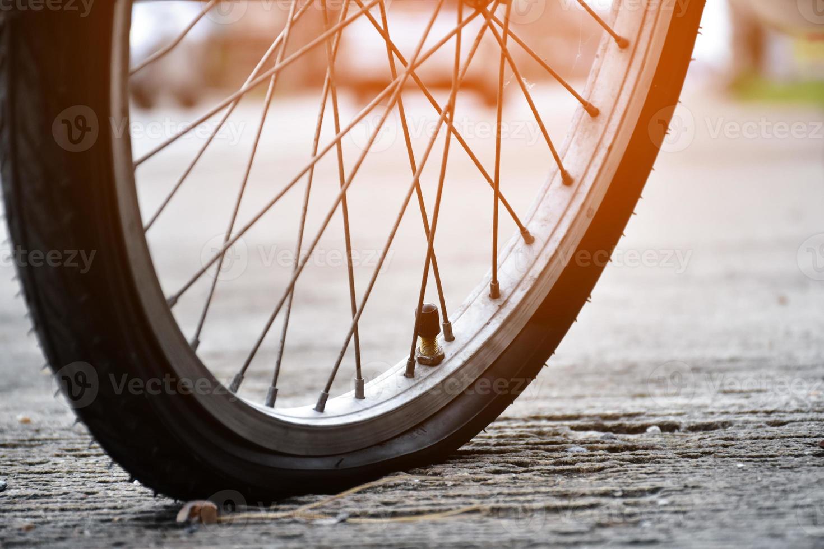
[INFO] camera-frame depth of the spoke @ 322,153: 55.8 centimeters.
